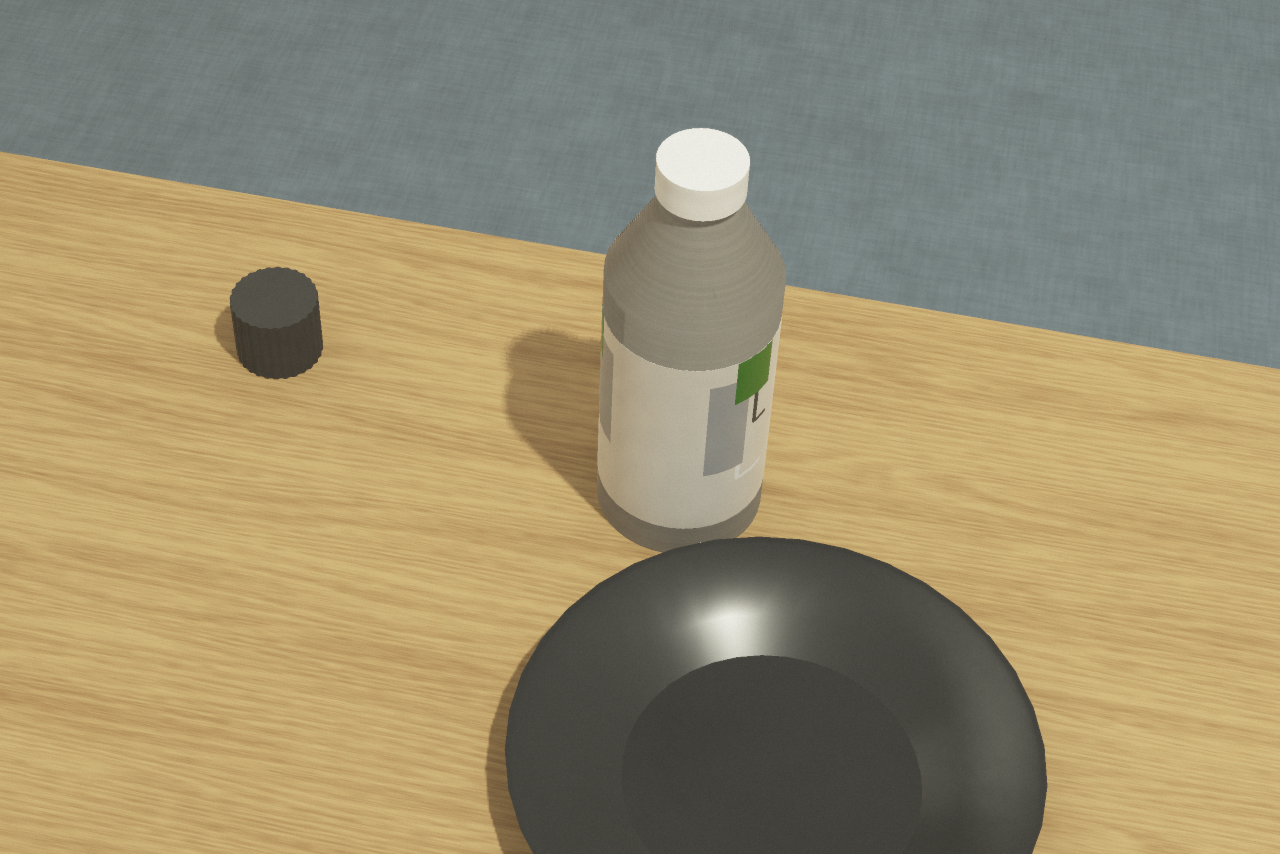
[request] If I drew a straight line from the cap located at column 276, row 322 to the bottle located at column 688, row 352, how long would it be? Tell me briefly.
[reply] Looks like 0.190 meters.
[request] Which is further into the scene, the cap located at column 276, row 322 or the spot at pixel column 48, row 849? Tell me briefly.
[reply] That's the cap located at column 276, row 322.
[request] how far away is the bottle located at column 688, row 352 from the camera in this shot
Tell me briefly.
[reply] The camera is 0.740 meters from the bottle located at column 688, row 352.
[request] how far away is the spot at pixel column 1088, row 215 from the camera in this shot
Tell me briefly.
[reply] Somewhere near 2.179 meters.
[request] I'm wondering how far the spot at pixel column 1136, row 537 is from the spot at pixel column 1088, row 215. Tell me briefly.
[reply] Straight line: 1.391 meters.
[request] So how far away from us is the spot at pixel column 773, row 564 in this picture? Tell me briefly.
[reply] Approximately 0.795 meters.
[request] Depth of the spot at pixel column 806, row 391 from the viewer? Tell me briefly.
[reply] 0.876 meters from the camera.
